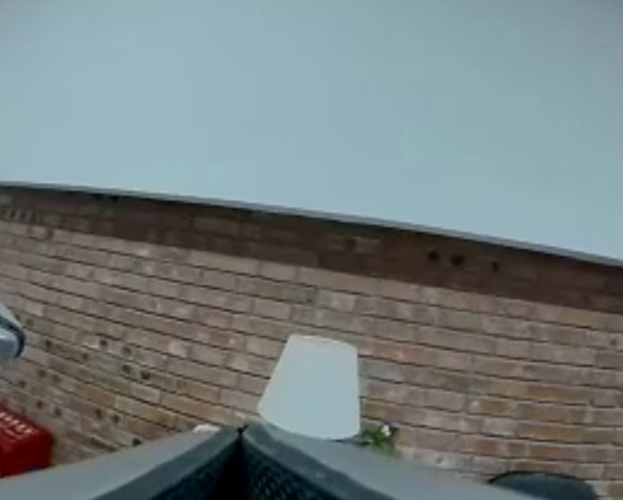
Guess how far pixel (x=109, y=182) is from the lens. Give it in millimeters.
Depth: 1014 millimeters.

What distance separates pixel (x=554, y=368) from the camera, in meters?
Maybe 0.995 meters.

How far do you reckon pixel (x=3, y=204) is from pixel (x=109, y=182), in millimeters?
Straight line: 688 millimeters.

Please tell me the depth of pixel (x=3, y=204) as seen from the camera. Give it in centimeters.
It's roughly 120.0 centimeters from the lens.

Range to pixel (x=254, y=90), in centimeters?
Around 101.9 centimeters.

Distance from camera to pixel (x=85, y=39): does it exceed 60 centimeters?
Yep.

